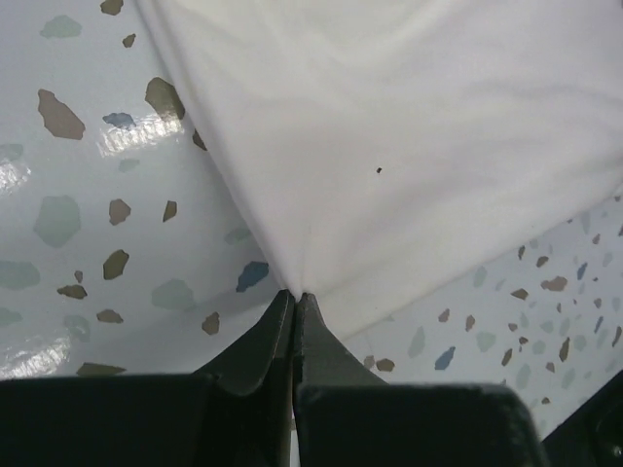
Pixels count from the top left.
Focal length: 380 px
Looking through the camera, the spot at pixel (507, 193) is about 21.0 cm away.
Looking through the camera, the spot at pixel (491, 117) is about 20.6 cm away.
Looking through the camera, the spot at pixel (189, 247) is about 17.4 cm away.
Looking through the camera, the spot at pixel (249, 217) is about 16.9 cm away.
